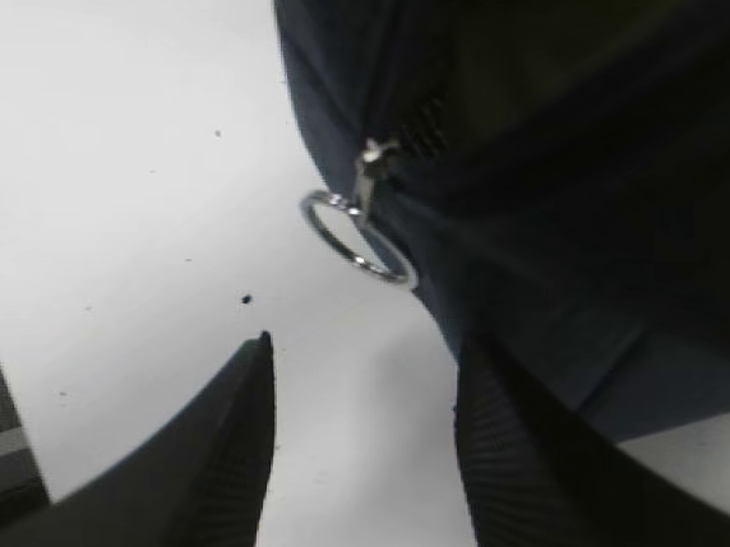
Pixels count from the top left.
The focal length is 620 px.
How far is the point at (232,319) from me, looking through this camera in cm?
20.3 cm
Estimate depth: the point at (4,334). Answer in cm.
21.3 cm
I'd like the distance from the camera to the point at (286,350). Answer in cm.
19.8 cm
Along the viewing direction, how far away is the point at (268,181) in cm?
21.7 cm
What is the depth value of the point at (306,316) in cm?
20.0 cm
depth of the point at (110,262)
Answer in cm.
21.6 cm
